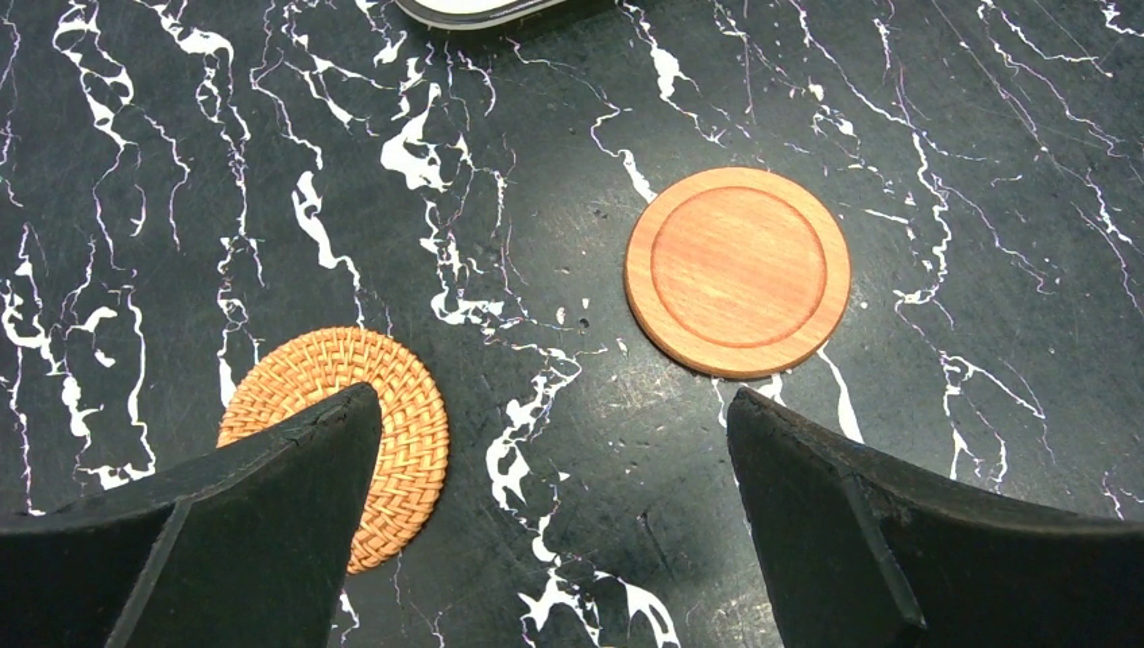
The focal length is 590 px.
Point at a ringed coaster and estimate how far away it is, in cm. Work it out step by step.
Pixel: (737, 266)
Edges: (632, 237), (844, 308)
Apparent span = √((844 − 632)² + (308 − 237)²) = 224 px
Real span ≈ 8.8 cm
Depth = focal length × real span / apparent span = 590 × 8.8 / 224 = 23.2 cm
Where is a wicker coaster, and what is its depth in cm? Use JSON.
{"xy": [331, 358], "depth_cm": 24.1}
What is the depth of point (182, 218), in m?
0.273
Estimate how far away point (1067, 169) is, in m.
0.240
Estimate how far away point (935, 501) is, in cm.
7.6
